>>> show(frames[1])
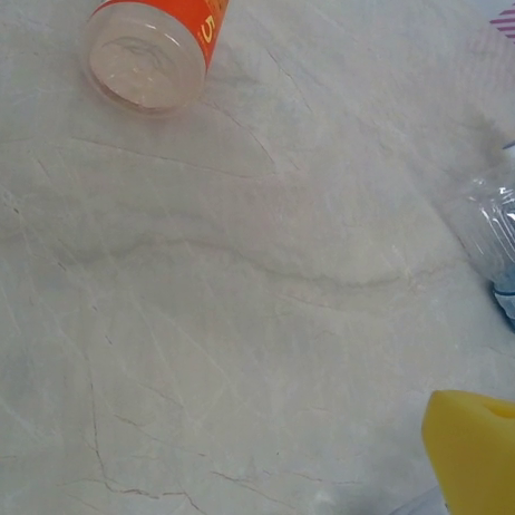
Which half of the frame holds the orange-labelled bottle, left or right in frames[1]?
Left
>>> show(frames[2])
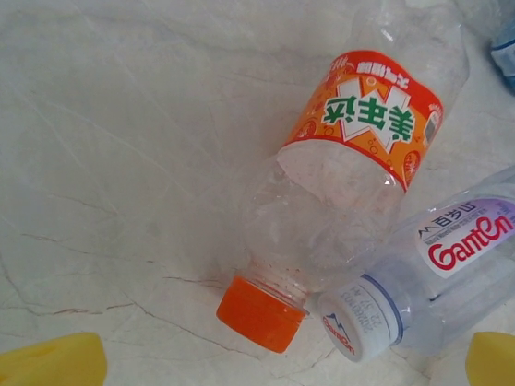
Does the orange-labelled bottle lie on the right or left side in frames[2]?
Right
